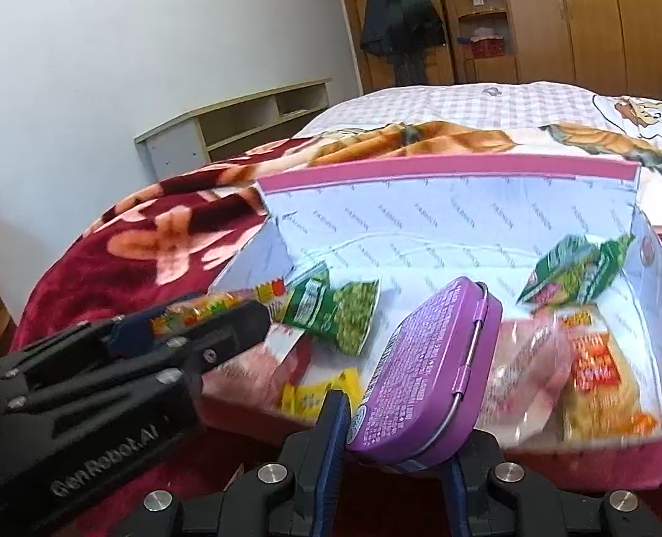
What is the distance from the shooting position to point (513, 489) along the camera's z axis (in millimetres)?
62

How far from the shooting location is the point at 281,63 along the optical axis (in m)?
2.33

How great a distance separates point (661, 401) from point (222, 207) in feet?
1.67

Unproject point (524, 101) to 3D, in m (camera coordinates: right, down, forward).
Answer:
(0.443, -0.415, 0.772)

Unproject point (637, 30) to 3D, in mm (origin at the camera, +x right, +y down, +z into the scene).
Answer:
(1957, -1731, 1595)

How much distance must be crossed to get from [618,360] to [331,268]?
23.3cm

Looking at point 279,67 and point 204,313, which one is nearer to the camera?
point 204,313

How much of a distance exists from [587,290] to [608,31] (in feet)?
9.28

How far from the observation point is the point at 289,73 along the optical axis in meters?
2.41

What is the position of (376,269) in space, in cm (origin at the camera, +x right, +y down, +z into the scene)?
(3.6, 0.0, 30.4)

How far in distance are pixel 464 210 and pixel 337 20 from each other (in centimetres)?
343.5

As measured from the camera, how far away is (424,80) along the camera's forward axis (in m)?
2.99

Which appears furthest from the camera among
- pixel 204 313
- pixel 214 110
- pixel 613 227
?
pixel 214 110

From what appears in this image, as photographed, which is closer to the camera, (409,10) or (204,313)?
(204,313)

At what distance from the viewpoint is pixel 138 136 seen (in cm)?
148.3

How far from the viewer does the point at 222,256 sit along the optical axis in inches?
16.32

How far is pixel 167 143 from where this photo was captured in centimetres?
146.0

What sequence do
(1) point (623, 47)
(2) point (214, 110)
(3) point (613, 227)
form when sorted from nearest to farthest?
1. (3) point (613, 227)
2. (2) point (214, 110)
3. (1) point (623, 47)

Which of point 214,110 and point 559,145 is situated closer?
point 559,145

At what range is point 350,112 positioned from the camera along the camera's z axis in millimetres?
1022

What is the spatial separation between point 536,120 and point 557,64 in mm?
2100

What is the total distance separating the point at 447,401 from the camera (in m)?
0.08

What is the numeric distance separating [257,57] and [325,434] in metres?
2.50
